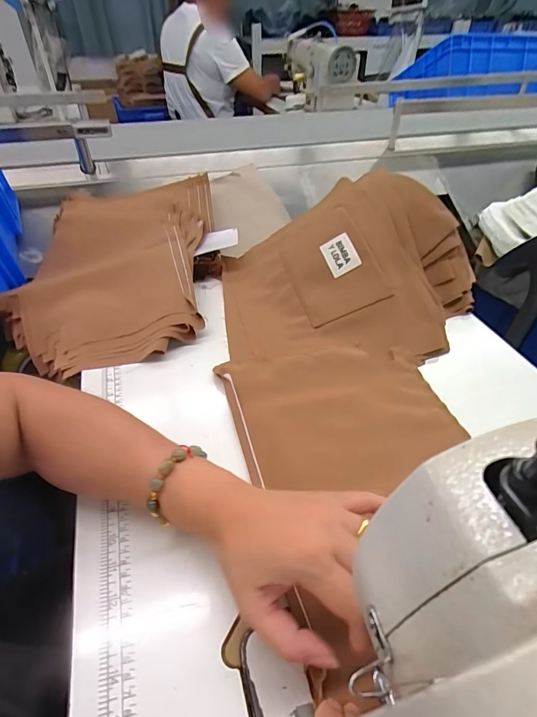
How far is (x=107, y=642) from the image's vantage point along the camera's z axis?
9.02 inches

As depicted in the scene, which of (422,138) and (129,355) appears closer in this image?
(129,355)

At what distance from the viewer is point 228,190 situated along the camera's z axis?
899mm

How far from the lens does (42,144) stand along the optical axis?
81.3cm

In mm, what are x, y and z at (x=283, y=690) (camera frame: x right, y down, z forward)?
(10, 218, 211)

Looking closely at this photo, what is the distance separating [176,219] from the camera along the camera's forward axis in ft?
2.477

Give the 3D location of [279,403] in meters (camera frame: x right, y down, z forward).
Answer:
(0.012, 0.054, 0.414)

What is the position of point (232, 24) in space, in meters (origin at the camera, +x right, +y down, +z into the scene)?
(-0.156, -1.340, 1.828)

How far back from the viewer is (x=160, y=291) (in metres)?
0.541

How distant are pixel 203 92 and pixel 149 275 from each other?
1.588m

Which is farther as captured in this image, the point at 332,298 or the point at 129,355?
the point at 332,298

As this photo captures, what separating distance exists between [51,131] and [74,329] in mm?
512

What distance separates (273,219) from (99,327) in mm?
502

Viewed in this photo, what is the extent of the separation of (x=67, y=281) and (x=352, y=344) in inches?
16.90

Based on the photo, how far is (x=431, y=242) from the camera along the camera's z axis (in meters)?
0.564

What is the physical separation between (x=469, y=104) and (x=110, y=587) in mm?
1254

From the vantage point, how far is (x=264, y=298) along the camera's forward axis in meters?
0.577

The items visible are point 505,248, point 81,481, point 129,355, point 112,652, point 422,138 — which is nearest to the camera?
point 112,652

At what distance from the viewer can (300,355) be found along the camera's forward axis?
1.572ft

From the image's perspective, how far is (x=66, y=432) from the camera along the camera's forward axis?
0.296m

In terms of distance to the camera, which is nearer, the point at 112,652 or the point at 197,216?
the point at 112,652

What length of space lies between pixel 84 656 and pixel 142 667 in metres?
0.041

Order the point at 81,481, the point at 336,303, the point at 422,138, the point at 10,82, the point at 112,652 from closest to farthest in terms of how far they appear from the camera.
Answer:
1. the point at 112,652
2. the point at 81,481
3. the point at 336,303
4. the point at 422,138
5. the point at 10,82
